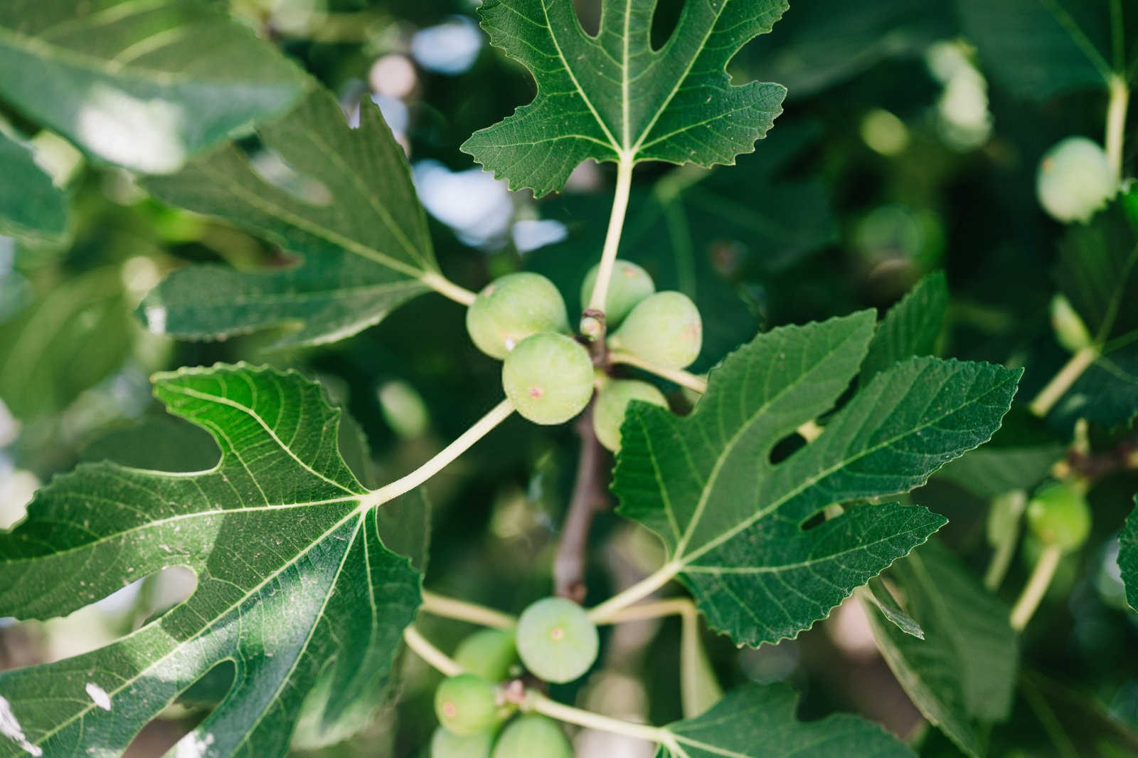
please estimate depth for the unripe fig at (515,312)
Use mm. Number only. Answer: 400
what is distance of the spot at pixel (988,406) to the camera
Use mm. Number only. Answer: 374
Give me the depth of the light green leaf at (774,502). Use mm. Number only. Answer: 409
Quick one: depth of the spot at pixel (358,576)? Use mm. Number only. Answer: 391
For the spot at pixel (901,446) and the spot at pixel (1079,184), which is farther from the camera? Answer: spot at pixel (1079,184)
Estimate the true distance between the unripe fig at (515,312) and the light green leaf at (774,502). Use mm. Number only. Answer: 101
